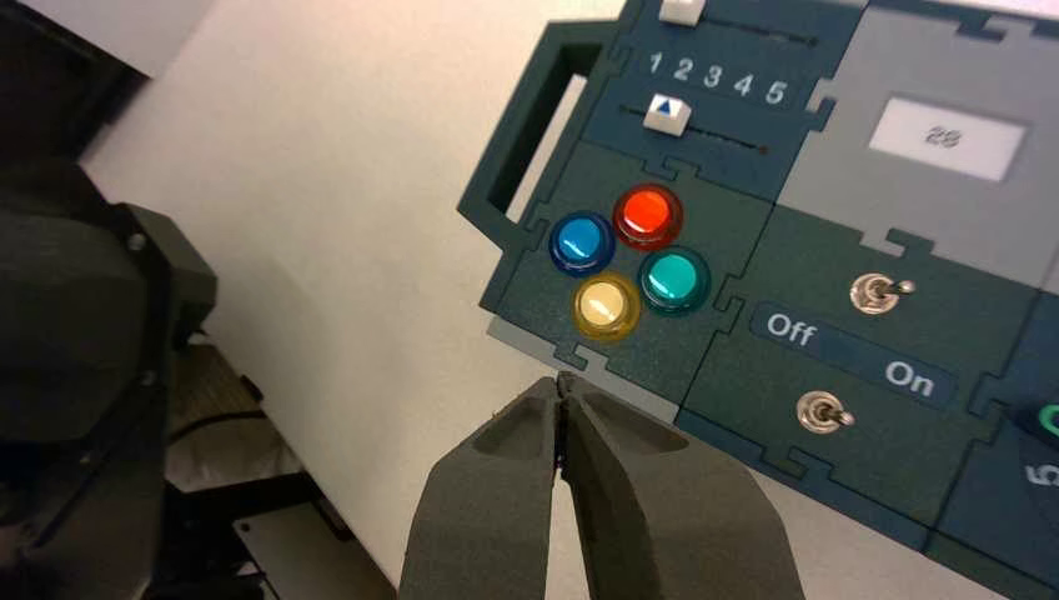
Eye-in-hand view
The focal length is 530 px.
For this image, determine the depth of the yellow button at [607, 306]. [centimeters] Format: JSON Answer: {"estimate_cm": 24.1}
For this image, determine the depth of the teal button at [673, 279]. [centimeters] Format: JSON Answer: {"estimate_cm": 23.4}
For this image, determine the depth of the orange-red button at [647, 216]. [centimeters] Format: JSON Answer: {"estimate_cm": 24.3}
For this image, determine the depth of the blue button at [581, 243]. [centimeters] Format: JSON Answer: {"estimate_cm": 25.1}
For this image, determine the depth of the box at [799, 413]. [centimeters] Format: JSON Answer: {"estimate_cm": 21.5}
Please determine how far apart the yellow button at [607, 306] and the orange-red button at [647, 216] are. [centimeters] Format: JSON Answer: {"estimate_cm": 4.5}
